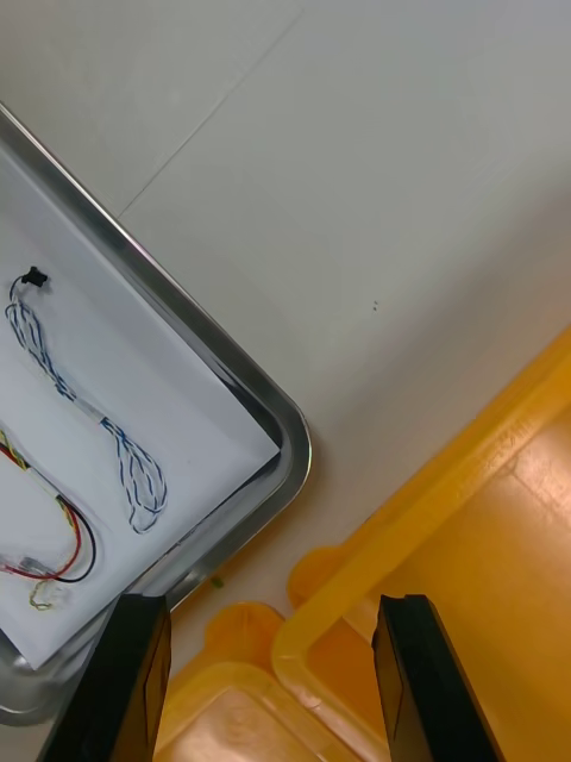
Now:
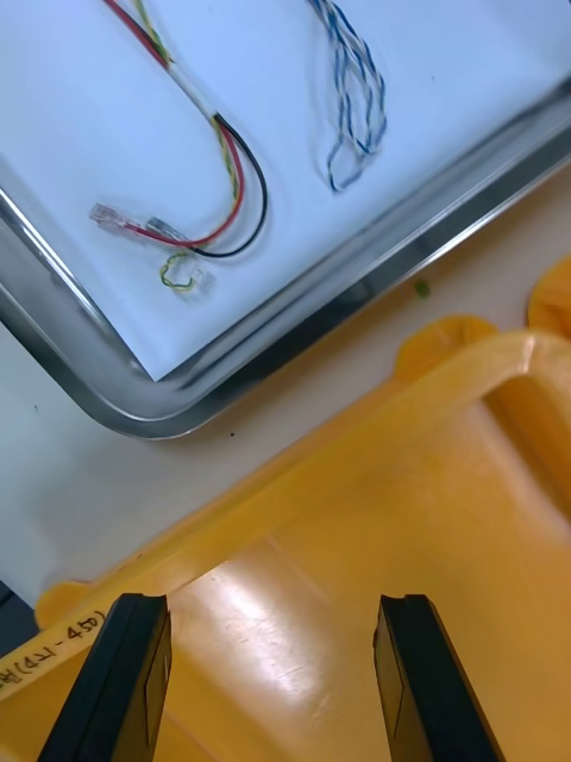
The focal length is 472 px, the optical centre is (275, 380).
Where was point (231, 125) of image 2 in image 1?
[69, 501]
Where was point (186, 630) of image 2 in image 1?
out of view
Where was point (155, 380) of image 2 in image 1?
[35, 669]
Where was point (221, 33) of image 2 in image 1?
[55, 450]
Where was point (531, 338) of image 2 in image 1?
[228, 669]
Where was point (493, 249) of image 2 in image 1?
[256, 554]
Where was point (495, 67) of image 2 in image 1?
[226, 453]
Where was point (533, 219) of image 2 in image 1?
[278, 533]
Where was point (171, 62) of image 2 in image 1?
[28, 466]
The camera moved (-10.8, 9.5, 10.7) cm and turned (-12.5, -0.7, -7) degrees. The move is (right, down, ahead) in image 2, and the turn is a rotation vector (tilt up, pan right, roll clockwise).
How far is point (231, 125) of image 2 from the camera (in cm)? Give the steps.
Match in image 1: (69, 501)
Lens distortion: small
Corrected for the turn = (69, 501) rotated by (12.5, 0.7, 7) degrees = (74, 371)
Shift in y = 371 - 125 = 246 px
Pixels from centre = 371 - 380 = -9 px
Depth = (focal length * move down - pixels from centre * move ahead) / shift = (472 * 9.5 - (-9) * 10.7) / 246 = (4484 - (-96.3)) / 246 = 4580.3 / 246 = 18.6 cm
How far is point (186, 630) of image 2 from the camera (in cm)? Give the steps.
Match in image 1: out of view, so can't triangulate
Estimated depth: about 26.9 cm
